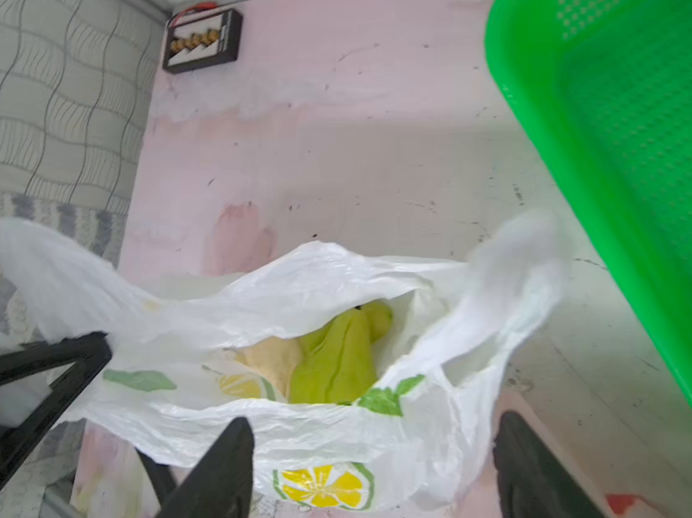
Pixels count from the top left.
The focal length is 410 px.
1. Which way should the end effector shift to line up with the green pear at 335,359, left or right?
Should be left.
2. Teleop check — nudging the hand 0.2m forward, would it still be short of the green pear at 335,359? (Y/N)
N
